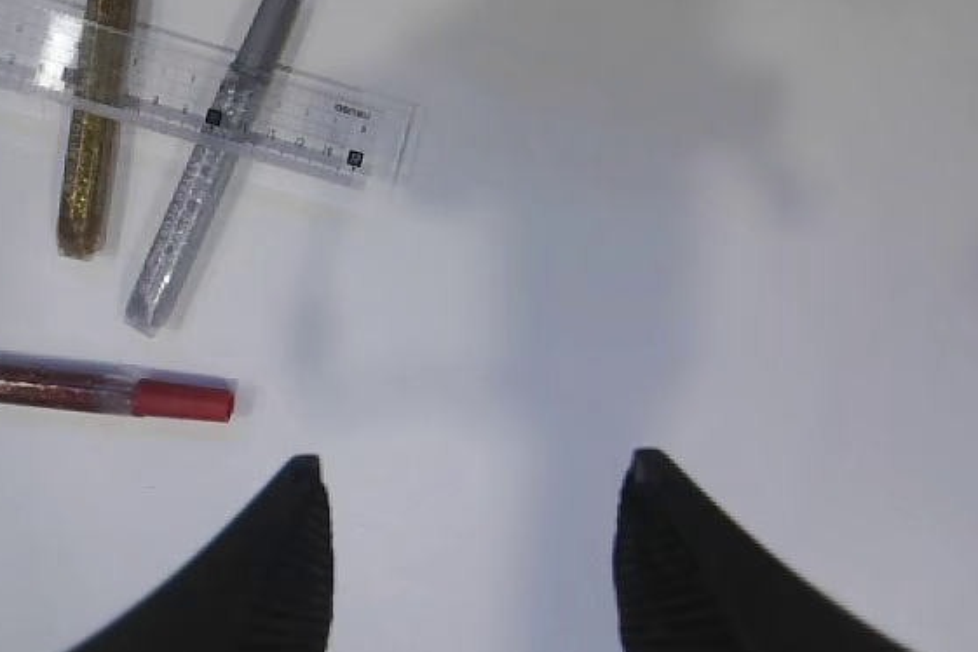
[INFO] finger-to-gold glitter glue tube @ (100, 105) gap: 23.9 cm.
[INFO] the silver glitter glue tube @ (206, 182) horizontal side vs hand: Left.
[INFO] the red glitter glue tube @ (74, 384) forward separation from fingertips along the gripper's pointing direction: 16.9 cm.
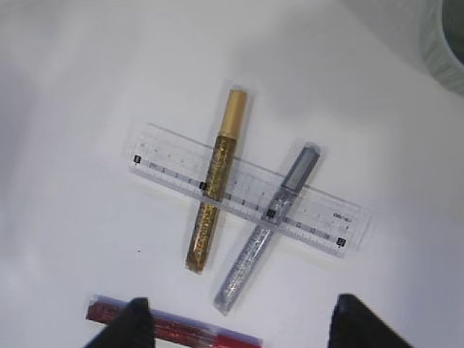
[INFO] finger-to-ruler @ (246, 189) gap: 21.2 cm.
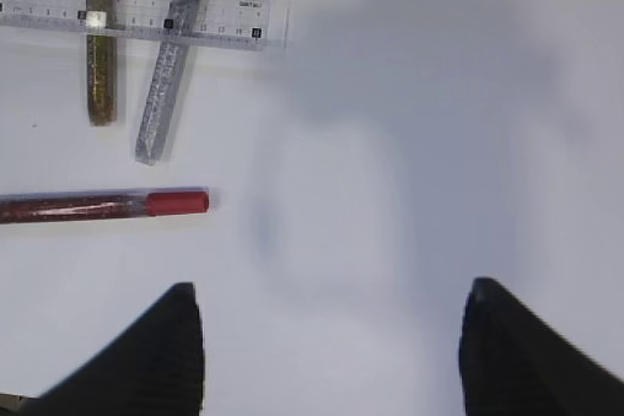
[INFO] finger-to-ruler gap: 28.4 cm.
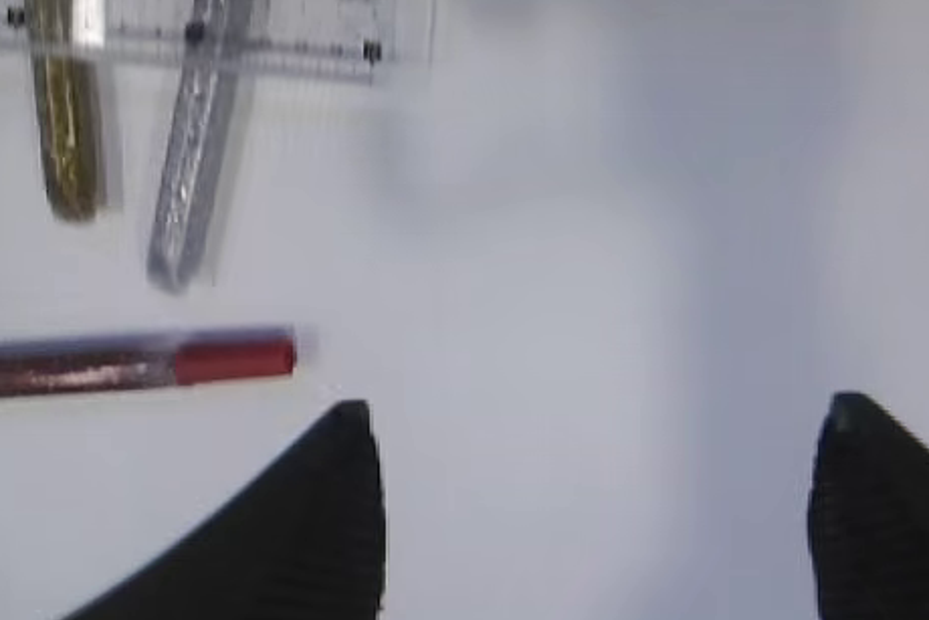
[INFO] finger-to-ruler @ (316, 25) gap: 21.1 cm.
